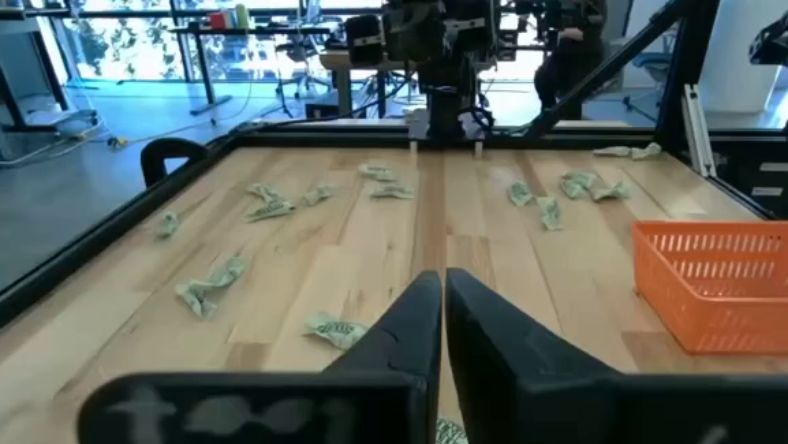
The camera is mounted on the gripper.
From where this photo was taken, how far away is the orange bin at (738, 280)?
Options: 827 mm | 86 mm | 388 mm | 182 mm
388 mm
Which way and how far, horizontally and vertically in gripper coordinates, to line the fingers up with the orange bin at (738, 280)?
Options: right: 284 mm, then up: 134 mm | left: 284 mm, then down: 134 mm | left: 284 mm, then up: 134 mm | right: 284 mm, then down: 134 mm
right: 284 mm, then down: 134 mm
